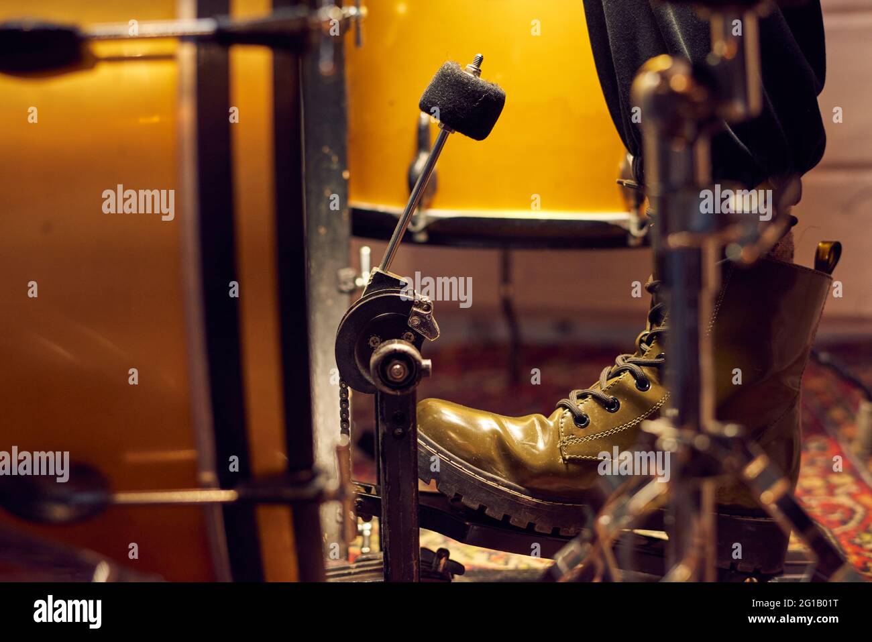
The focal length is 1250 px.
the boot sole long side: 27.5 centimetres.
the olive green leather boot actual length: 31.0 centimetres.
